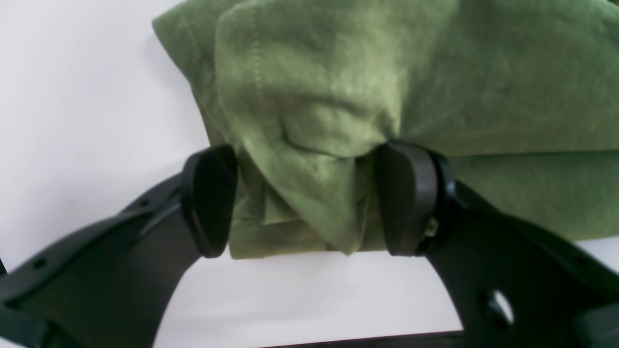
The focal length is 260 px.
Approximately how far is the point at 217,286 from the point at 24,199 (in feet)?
0.54

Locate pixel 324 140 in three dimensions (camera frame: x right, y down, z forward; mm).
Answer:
(3, -13, 96)

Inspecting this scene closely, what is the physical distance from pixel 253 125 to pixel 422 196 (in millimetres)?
64

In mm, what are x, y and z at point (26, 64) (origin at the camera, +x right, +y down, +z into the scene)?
(-171, -67, 152)

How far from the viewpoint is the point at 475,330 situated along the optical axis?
7.1 cm

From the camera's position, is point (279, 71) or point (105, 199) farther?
point (105, 199)

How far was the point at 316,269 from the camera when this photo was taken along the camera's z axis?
14.1cm

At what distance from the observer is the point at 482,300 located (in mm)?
68

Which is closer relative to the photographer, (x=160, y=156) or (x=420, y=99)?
(x=420, y=99)

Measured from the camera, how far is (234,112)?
96 mm

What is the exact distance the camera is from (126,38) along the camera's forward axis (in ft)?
0.42

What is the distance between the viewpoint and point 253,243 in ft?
0.40

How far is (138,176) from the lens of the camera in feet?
0.50

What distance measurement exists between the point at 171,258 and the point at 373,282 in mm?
98

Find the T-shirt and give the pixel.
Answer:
[434, 72]

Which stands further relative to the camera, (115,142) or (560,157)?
(115,142)

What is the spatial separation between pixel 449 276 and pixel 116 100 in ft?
0.57

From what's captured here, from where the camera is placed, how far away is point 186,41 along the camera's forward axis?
0.10m
